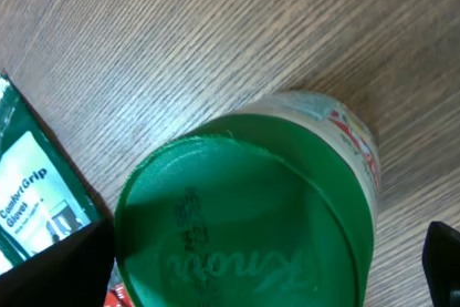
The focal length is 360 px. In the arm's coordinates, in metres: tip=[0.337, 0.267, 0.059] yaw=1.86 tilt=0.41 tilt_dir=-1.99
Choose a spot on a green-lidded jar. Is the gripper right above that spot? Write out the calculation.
Green-lidded jar: pixel (252, 218)
Spot straight below the gripper: (268, 238)
Gap right in the picture ≈ 0.001 m
Gap up in the picture ≈ 0.012 m
Picture right, in the arm's axes = (cos(yaw), sin(yaw)) = (cos(1.86), sin(1.86)) = (-0.285, 0.958)
Picture up, in the arm's axes = (-sin(yaw), cos(yaw)) = (-0.958, -0.285)
Move = gap right × picture right + gap up × picture up = 0.001 × (-0.285, 0.958) + 0.012 × (-0.958, -0.285) = (-0.012, -0.002) m
Target = tip + move = (0.337, 0.267) + (-0.012, -0.002) = (0.325, 0.265) m
Length of the move = √((-0.012)² + (-0.002)²) = 0.012 m
Lined up (within 0.02 m)? 0.012 < 0.02, so yes
